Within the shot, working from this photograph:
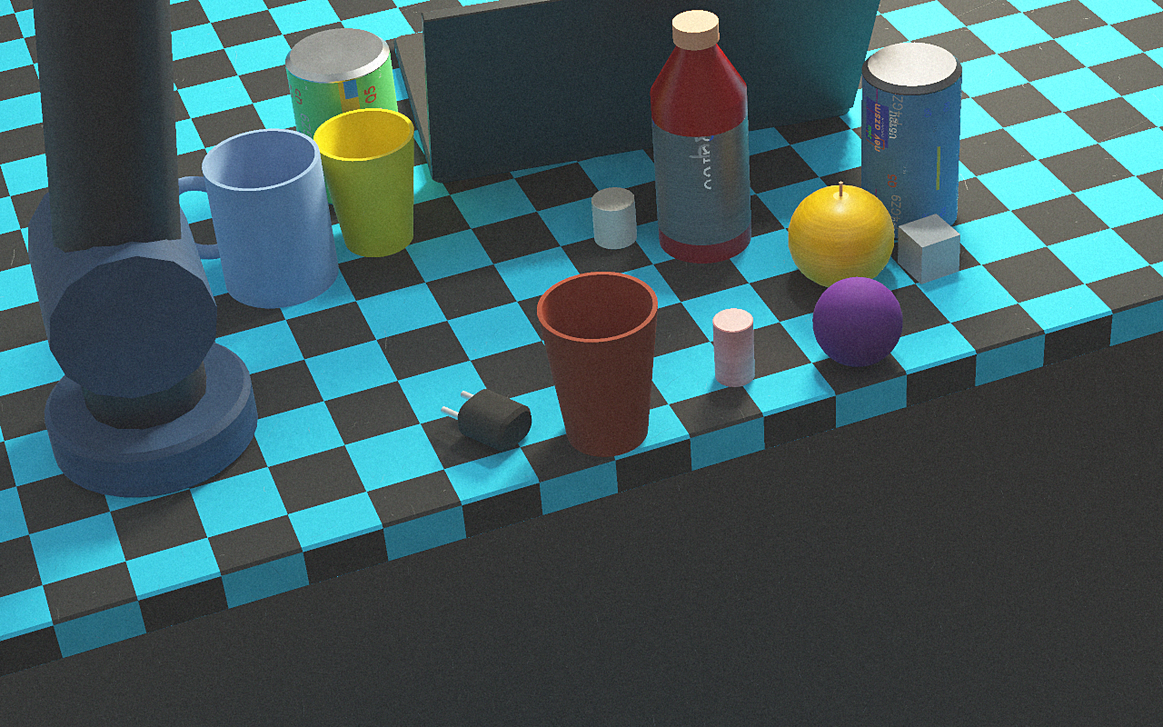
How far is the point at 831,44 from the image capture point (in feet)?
5.167

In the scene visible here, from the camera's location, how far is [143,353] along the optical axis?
131.0 cm

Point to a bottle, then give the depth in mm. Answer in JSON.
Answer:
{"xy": [700, 146], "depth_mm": 1466}

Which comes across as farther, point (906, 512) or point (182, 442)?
point (906, 512)

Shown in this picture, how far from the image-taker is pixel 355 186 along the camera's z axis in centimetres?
151.4

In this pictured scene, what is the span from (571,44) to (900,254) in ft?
0.863

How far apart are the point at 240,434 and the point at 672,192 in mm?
337

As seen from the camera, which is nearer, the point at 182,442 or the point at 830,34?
the point at 182,442

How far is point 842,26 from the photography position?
1.558 metres

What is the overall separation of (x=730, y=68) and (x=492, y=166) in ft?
0.771

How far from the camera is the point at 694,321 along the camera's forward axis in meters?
1.469

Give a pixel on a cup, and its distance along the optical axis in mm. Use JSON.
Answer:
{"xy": [370, 178], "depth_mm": 1509}

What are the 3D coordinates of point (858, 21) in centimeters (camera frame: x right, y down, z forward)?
(19.3, -23.9, 155.6)

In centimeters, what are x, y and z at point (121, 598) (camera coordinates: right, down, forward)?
(-26.6, 13.6, 129.1)

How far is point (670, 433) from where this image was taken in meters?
1.376

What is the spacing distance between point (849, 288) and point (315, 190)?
36.4cm

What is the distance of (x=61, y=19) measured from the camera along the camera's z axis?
1206 mm

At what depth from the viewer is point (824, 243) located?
144.7cm
